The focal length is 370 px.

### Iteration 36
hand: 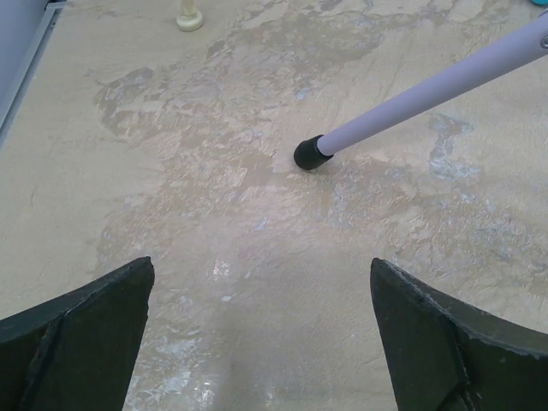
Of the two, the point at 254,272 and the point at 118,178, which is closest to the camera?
The point at 254,272
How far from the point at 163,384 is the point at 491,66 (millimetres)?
221 millimeters
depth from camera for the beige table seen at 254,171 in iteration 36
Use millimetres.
262 millimeters

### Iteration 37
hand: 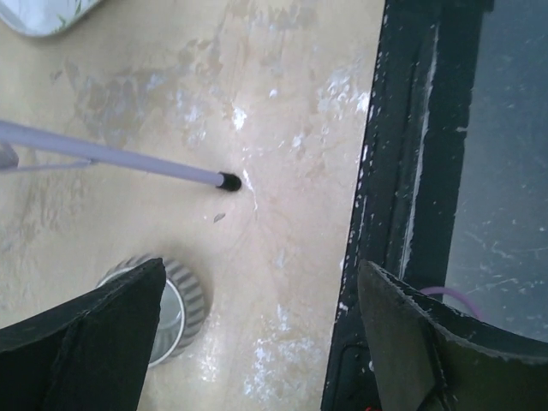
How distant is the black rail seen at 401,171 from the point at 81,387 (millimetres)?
374 millimeters
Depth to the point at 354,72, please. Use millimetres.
413 millimeters
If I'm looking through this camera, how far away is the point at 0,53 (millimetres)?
403 millimeters
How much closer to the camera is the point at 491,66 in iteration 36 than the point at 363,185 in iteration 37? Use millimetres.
259 millimeters
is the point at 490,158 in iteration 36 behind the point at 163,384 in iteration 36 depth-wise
Yes
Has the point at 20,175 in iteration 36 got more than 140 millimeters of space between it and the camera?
Yes
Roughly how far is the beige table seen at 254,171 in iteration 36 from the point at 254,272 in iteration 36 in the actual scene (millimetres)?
74 millimeters
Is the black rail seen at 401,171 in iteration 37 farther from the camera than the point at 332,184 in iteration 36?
Yes
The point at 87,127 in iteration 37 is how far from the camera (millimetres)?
399 millimeters
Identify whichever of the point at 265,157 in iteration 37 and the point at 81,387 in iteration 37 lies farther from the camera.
The point at 265,157 in iteration 37
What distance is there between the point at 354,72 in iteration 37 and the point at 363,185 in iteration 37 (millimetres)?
129 millimeters
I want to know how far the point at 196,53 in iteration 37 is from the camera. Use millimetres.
410 millimeters
